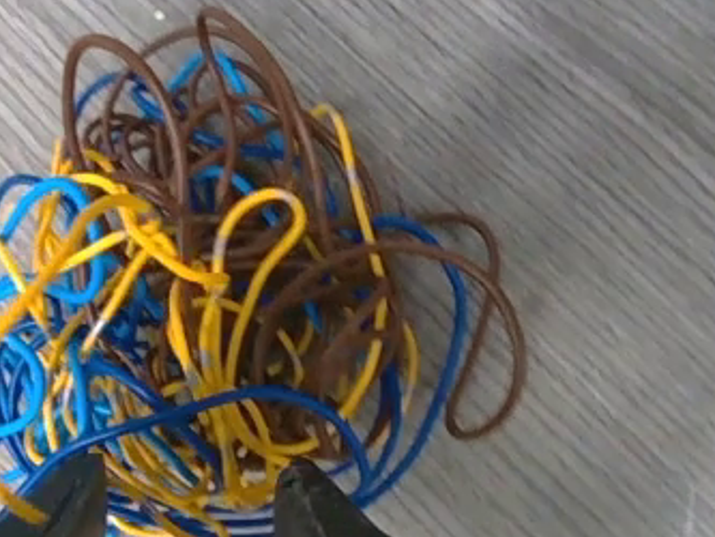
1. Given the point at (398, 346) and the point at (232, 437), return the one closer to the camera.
the point at (232, 437)
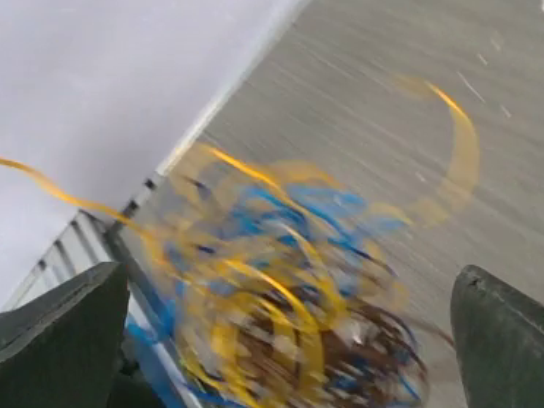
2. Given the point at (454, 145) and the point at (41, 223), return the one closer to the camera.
the point at (454, 145)
